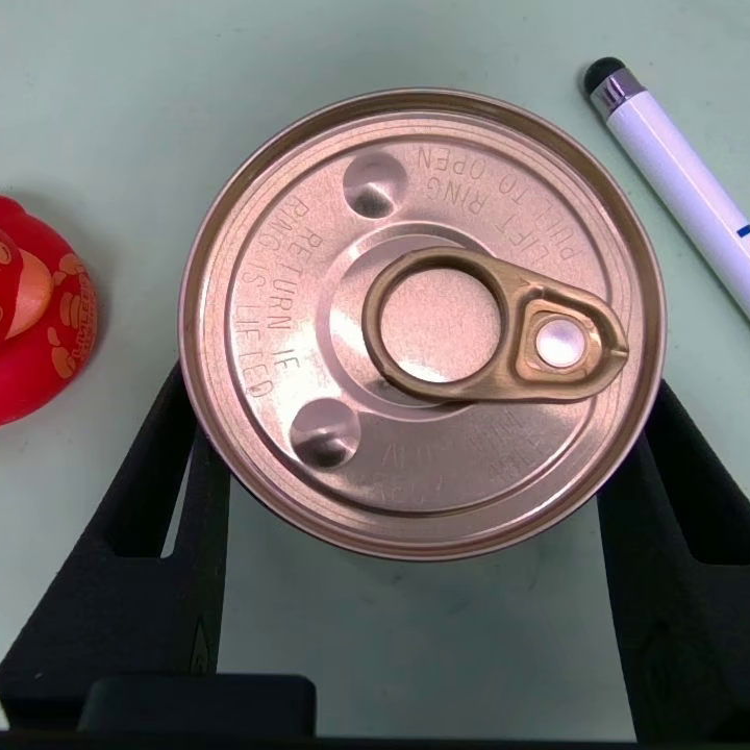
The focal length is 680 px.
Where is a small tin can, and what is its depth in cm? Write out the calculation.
Pixel: (420, 308)
Edge pixels: (179, 324), (664, 324)
Span in the image = 664 − 179 = 485 px
Real span ≈ 6.9 cm
Depth = focal length × real span ÷ span in the image = 680 × 6.9 ÷ 485 = 9.7 cm
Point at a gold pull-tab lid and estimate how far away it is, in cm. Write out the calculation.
Pixel: (559, 357)
Edge pixels: (361, 323), (620, 325)
Span in the image = √((620 − 361)² + (325 − 323)²) = 259 px
Real span ≈ 3.5 cm
Depth = focal length × real span ÷ span in the image = 680 × 3.5 ÷ 259 = 9.2 cm
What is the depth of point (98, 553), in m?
0.082
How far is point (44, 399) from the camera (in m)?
0.121
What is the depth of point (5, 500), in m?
0.133
